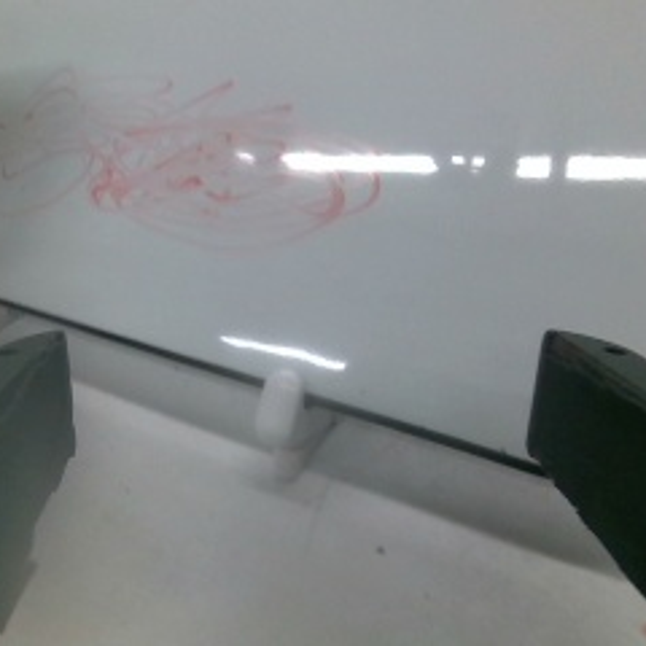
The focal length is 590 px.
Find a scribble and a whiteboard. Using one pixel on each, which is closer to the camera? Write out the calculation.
Scribble: pixel (168, 160), depth ≈ 20.4 cm
Whiteboard: pixel (340, 189), depth ≈ 17.1 cm
Comparison: 17.1 < 20.4
Answer: whiteboard
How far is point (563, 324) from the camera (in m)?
0.140
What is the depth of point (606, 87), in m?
0.139
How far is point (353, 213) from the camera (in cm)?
16.9
